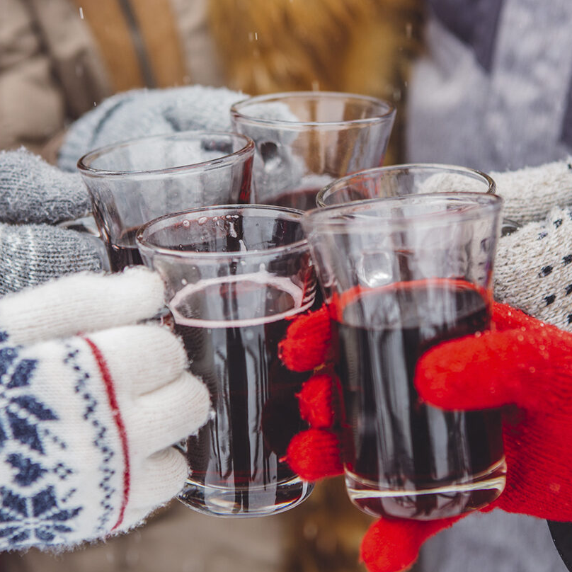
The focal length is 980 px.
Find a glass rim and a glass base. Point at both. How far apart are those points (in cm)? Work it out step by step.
Glass rim: at (360, 221), depth ≈ 33.9 cm
Glass base: at (428, 495), depth ≈ 35.4 cm
Gap in the image plane ≈ 10.1 cm
Depth gap = 35.4 − 33.9 = 1.5 cm
Total distance = √(gap in the image plane² + depth gap²) = √(10.1² + 1.5²) = 10.2 cm
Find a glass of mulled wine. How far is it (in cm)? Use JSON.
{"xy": [385, 340], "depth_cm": 35.0}
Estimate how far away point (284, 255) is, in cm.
37.9
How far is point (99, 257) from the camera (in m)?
0.46
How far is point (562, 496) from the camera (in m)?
0.40
